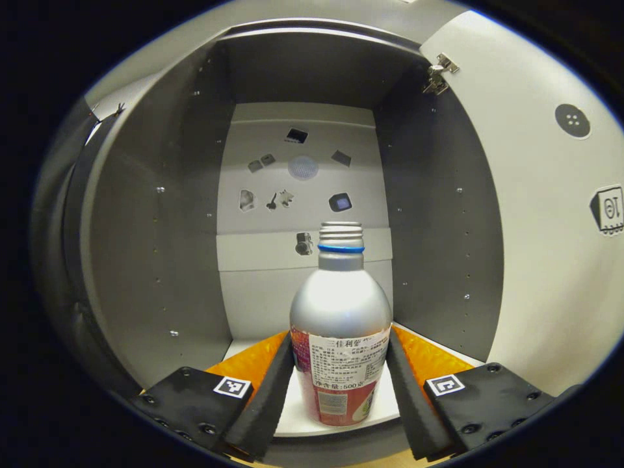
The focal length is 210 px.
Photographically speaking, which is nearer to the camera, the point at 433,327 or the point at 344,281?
the point at 344,281

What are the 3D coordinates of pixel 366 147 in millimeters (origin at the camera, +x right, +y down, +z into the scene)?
(122, -233, 437)

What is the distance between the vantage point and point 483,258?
0.190m

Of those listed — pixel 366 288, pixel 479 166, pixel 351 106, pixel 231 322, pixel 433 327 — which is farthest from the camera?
pixel 351 106

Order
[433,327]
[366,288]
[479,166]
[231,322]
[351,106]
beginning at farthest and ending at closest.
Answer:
1. [351,106]
2. [231,322]
3. [433,327]
4. [479,166]
5. [366,288]

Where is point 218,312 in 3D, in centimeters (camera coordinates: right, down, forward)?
(-16.3, 14.9, 30.6)

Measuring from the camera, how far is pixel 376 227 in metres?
0.405

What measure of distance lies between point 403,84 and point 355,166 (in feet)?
0.837

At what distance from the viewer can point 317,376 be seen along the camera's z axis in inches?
3.84

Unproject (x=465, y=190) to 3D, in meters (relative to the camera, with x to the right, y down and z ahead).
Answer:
(0.203, -0.068, 0.218)

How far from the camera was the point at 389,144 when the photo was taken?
0.400 metres

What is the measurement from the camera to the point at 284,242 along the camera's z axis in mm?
365

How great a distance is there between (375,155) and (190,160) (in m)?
0.386

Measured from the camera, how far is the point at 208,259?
305 mm

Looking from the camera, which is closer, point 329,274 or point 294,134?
point 329,274

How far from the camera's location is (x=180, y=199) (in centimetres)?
21.7

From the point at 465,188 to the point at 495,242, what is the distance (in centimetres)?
9.6

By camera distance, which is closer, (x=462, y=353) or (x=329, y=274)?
(x=329, y=274)

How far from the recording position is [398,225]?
38.2cm

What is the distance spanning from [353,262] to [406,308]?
316mm

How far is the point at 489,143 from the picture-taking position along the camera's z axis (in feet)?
0.530

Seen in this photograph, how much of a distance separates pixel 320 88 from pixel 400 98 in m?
0.187

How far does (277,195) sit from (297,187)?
0.042 meters
